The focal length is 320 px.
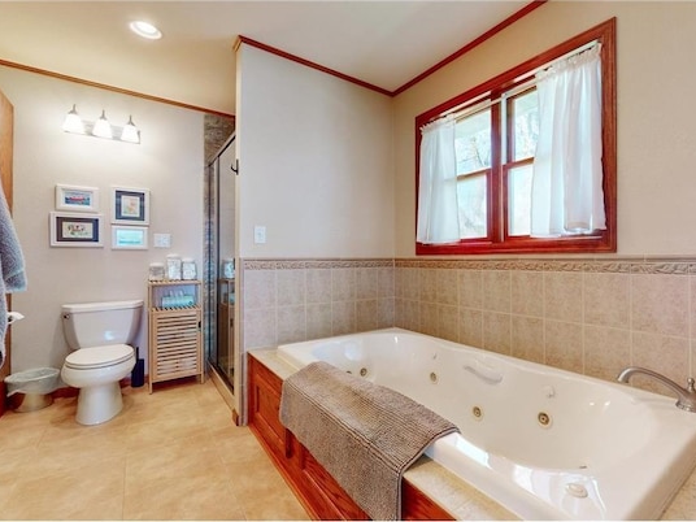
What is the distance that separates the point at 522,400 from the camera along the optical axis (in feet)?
5.08

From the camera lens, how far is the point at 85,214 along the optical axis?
8.33 ft

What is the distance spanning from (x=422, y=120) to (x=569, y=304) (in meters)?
1.61

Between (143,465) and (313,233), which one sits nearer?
(143,465)

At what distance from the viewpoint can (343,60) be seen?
2.25m

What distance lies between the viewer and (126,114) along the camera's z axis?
107 inches

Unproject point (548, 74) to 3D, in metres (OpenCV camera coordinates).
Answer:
(1.02, -0.95, 1.63)

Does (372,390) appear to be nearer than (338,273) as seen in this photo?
Yes

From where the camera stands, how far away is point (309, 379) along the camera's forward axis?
1447 millimetres

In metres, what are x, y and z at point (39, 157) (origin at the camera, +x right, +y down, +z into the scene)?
(-2.28, -0.77, 2.41)

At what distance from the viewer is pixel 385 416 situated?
1081 mm

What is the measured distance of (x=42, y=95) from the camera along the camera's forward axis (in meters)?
2.43

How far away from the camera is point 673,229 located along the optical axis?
4.24ft

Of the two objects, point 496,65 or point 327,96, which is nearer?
point 496,65

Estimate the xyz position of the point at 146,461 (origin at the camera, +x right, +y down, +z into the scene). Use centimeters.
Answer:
(-106, 106, 172)

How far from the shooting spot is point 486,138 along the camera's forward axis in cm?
207

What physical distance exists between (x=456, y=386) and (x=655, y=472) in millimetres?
1082

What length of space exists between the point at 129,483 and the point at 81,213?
2013 mm

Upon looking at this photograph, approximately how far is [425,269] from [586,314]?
1.07 m

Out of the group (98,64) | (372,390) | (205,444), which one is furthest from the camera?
(98,64)

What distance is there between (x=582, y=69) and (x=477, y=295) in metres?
1.27

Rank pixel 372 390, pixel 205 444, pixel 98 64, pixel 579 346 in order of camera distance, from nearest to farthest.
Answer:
pixel 372 390 → pixel 579 346 → pixel 205 444 → pixel 98 64

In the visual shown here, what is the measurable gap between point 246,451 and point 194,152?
2.49 meters
